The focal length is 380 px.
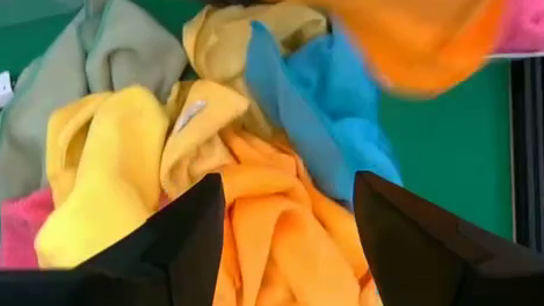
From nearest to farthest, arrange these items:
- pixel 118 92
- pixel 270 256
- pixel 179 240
pixel 179 240
pixel 270 256
pixel 118 92

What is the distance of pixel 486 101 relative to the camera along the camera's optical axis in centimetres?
43.9

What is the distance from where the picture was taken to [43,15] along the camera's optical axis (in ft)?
1.216

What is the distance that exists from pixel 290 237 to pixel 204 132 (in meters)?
0.108

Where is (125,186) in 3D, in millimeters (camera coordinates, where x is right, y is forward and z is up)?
(-111, 280, -25)

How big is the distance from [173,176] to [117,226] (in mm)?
65

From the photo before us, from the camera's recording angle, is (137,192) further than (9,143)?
No

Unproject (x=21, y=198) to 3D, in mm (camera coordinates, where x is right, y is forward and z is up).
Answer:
(-238, 343, -44)

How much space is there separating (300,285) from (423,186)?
21.7 cm

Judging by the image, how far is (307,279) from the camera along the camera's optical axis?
0.282 meters

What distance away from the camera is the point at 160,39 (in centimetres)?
34.9

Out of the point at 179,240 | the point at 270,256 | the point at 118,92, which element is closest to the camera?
the point at 179,240

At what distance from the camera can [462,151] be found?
436 mm

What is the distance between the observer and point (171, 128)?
0.334 m

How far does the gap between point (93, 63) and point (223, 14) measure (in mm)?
133

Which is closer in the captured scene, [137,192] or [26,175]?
[137,192]

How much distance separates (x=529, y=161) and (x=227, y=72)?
0.352 m

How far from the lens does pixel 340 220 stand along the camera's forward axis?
0.296m

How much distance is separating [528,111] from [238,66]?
329 mm

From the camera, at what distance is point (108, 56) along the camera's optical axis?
1.118 ft

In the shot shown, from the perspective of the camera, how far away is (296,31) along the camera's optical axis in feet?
1.156

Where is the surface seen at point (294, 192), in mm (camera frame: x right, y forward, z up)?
(15, 278, -29)
